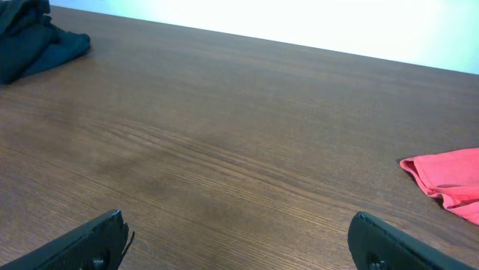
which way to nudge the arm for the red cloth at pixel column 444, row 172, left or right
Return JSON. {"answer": "right"}
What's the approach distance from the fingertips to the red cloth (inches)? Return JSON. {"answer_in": 7.0}
